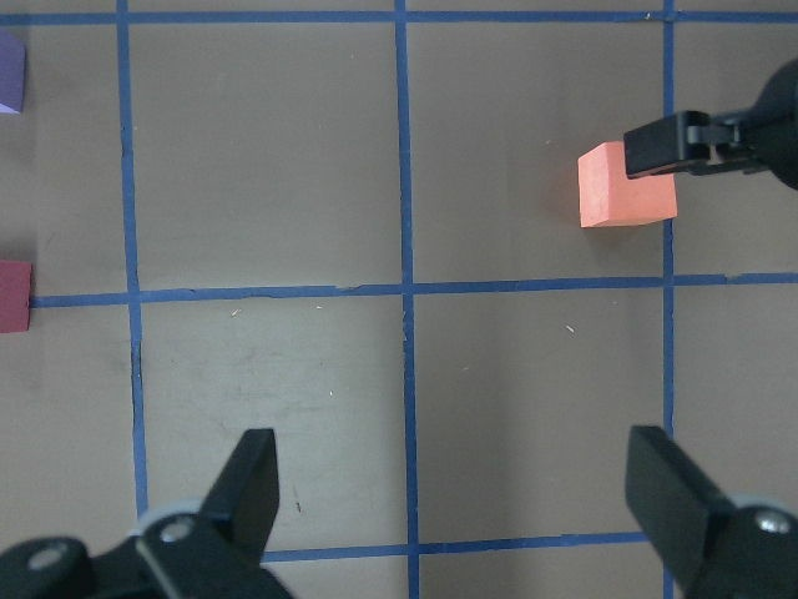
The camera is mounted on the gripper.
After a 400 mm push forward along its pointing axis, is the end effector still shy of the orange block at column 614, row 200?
No.
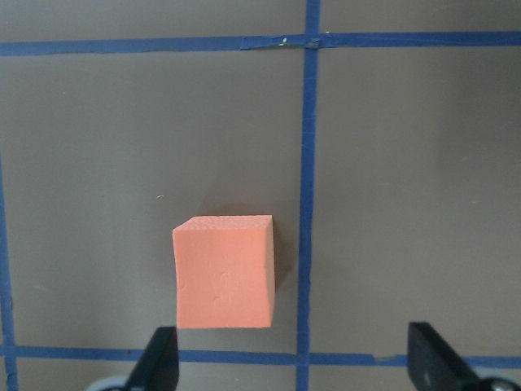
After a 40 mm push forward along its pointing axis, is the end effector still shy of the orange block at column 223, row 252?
Yes.
